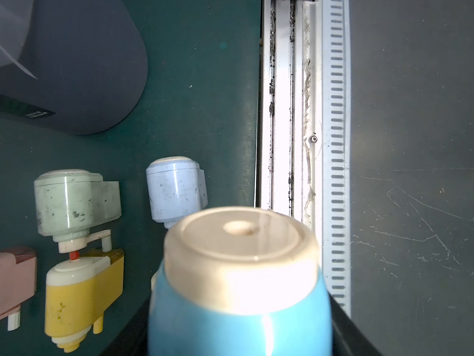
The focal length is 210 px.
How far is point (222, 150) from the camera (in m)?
0.305
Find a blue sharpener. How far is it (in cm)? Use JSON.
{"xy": [239, 273], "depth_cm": 5.4}
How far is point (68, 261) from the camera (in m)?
0.235
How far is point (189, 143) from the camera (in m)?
0.306
